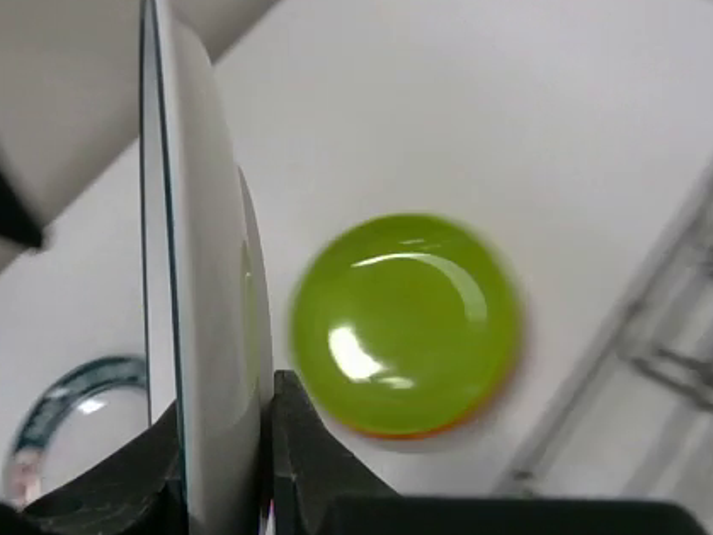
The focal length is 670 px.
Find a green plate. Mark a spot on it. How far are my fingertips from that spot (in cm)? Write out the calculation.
Where the fingertips would meet: pixel (249, 382), depth ≈ 14.9 cm
Green plate: pixel (405, 314), depth ≈ 45.4 cm
Ahead = object depth − fingertip depth = 45.4 − 14.9 = 30.5 cm
Right of the fingertips ≈ 9.4 cm
Down from the fingertips ≈ -0.7 cm
Total distance = √(ahead² + right² + down²) = √(30.5² + 9.4² + (-0.7)²) = 31.9 cm
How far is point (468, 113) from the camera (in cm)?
50.5
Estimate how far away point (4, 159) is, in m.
0.584
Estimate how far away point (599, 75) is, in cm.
47.5
